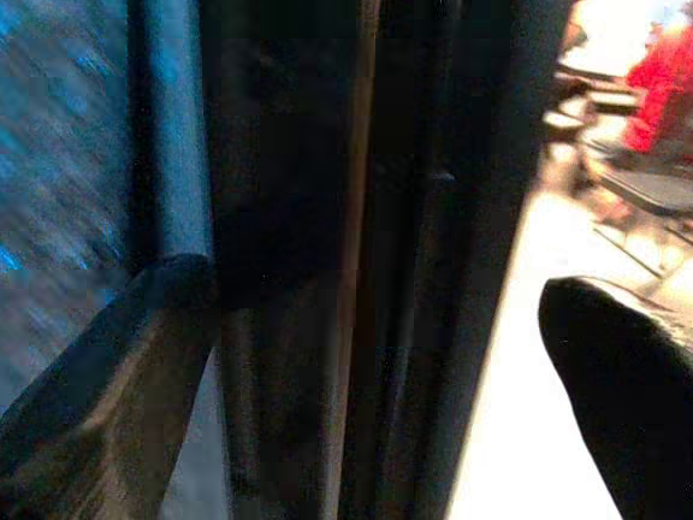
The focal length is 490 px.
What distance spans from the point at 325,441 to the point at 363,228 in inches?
2.36

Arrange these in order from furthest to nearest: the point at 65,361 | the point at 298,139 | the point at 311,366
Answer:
the point at 311,366
the point at 298,139
the point at 65,361

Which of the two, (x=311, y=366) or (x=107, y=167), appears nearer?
(x=107, y=167)

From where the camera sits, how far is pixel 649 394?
0.231 ft

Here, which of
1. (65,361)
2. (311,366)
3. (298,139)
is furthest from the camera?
(311,366)

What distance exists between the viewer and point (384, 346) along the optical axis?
110 millimetres

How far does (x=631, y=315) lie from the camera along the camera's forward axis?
76 millimetres

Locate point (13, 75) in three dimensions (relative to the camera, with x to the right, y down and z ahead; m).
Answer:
(-0.051, -0.028, 0.072)

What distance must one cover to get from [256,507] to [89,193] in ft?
0.306

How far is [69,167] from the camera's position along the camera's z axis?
82mm

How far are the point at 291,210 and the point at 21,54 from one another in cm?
4.9

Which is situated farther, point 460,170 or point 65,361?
point 460,170

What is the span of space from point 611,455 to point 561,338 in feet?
0.073

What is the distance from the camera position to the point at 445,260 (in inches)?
3.93

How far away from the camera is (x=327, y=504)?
0.132m

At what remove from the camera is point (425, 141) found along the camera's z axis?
0.086 meters

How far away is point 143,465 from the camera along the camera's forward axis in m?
0.065

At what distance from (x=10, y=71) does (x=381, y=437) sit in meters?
0.110

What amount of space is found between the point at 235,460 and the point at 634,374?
0.303ft

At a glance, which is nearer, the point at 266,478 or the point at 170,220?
the point at 170,220

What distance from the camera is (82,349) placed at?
0.064 metres

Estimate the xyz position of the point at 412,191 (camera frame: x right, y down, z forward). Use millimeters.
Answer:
(12, -13, 91)

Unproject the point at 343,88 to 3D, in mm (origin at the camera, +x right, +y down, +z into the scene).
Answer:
(-1, -29, 81)
